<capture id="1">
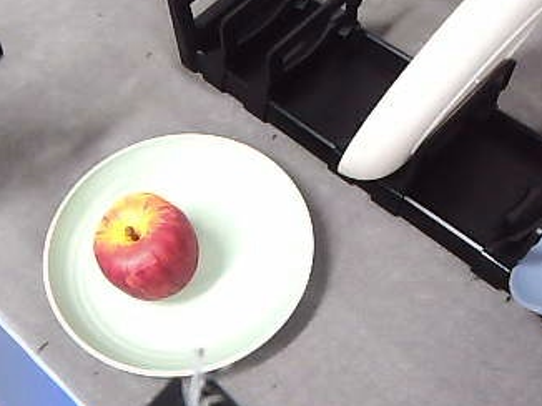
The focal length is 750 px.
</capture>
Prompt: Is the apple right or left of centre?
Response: left

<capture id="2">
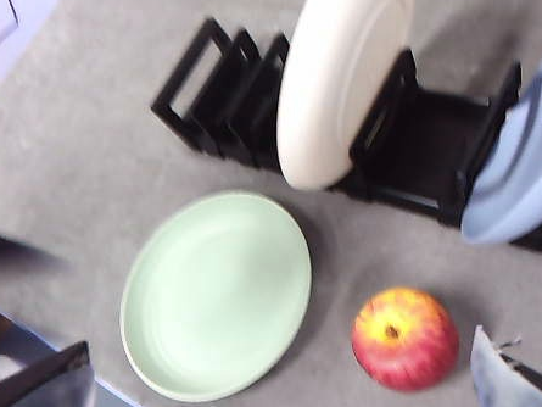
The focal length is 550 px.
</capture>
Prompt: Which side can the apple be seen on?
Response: right

